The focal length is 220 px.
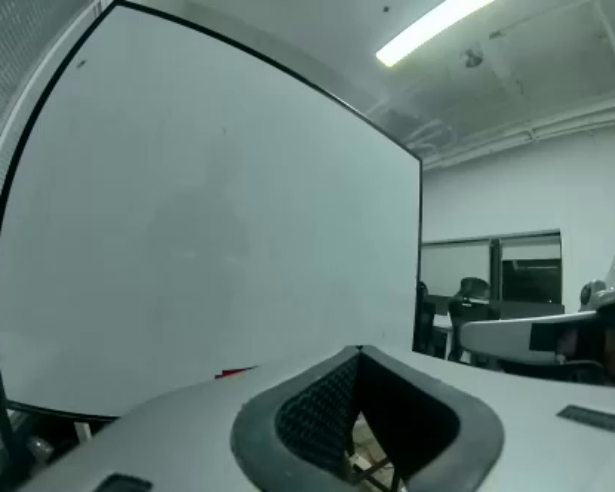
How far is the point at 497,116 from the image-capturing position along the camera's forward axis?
170.0cm

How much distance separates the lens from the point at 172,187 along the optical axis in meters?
0.369

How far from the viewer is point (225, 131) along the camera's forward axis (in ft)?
1.366

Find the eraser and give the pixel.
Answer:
(236, 372)

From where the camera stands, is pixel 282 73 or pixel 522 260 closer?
pixel 282 73

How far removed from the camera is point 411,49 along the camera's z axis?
133.2 cm

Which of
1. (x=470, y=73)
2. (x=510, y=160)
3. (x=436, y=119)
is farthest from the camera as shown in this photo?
(x=436, y=119)

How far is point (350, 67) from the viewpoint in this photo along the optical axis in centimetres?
184.2

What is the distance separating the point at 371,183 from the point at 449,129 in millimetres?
2478

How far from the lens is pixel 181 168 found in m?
0.376

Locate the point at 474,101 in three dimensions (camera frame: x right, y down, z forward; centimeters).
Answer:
(173.7, -161.9, 170.6)

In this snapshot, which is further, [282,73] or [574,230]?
[574,230]

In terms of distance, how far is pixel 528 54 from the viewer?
956mm

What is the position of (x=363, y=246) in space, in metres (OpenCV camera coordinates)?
(0.150, 0.003, 0.589)

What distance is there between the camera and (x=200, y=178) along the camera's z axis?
1.293 ft

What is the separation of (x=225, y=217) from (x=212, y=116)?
20.0 centimetres

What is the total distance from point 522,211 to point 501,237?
0.369m

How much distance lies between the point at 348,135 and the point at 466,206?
2.344 meters
